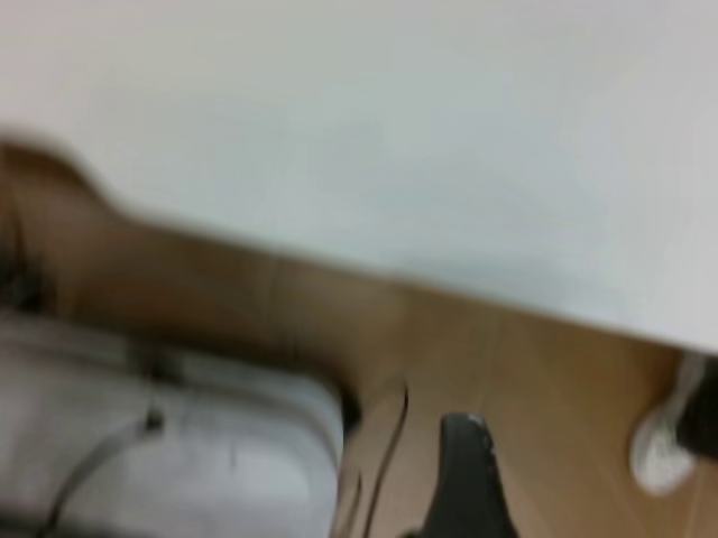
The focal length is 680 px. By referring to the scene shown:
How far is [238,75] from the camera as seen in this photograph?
0.385 m

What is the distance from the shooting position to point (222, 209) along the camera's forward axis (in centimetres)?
39.3

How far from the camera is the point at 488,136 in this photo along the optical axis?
38.7 cm

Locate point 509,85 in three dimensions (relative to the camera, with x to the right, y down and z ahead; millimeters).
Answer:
(88, -106, 384)

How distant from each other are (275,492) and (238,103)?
0.246 m

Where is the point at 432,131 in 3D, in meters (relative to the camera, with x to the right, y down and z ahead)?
(0.045, -0.081, 0.387)

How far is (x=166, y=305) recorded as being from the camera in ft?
2.311

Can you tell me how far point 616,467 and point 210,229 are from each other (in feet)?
1.789

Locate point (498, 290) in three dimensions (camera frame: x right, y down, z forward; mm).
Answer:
(84, 9, 395)

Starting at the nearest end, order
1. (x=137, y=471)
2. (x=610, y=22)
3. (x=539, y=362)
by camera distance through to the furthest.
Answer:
(x=610, y=22)
(x=137, y=471)
(x=539, y=362)

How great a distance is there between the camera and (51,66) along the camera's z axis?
38.5cm

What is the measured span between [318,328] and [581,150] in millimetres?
385

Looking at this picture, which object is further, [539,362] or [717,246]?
[539,362]

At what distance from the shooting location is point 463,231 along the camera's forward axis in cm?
39.3

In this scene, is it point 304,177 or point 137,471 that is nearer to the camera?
point 304,177

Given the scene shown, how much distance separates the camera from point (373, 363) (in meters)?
0.720

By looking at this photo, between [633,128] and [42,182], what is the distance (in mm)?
335

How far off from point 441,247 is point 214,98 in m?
0.154

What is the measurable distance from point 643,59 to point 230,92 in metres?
0.230

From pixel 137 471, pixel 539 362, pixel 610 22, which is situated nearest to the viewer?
pixel 610 22

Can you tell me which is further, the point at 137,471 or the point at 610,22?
the point at 137,471

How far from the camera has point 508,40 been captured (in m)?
0.381

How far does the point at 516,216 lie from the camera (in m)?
0.392
